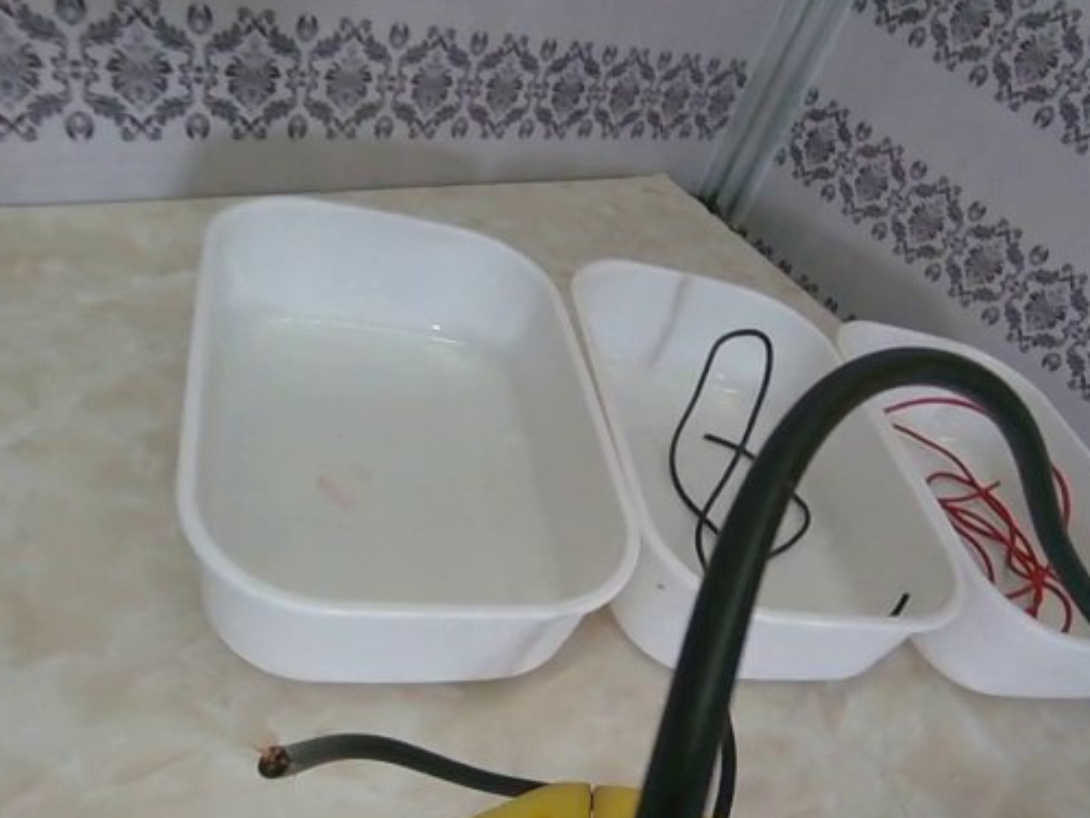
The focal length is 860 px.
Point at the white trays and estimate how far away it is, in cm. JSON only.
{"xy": [382, 624], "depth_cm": 27.2}
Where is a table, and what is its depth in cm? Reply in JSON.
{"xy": [33, 642], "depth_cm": 28.7}
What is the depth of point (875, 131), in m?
0.704
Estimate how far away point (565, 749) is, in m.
0.329
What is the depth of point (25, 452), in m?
0.336
